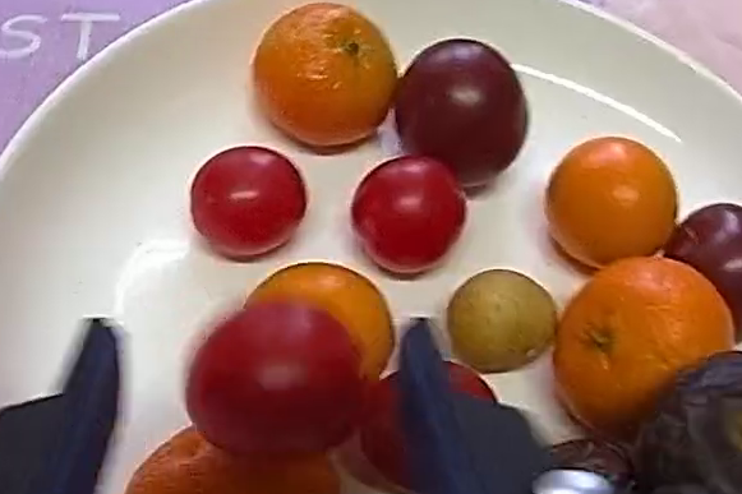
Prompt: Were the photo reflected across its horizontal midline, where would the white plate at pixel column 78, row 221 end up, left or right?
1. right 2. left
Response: 2.

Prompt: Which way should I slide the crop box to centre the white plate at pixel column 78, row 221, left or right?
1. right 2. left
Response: 2.

